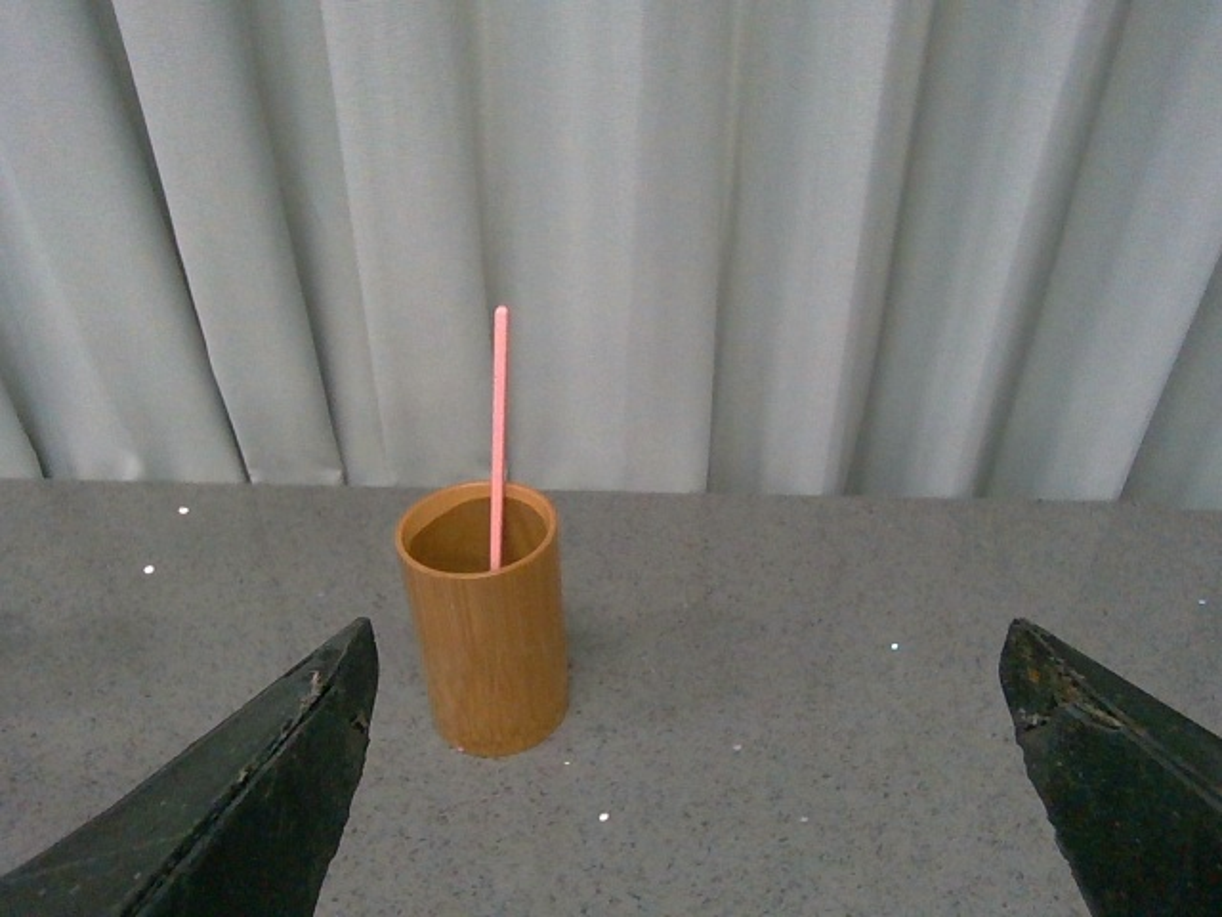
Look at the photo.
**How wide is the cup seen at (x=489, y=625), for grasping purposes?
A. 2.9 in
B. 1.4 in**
A

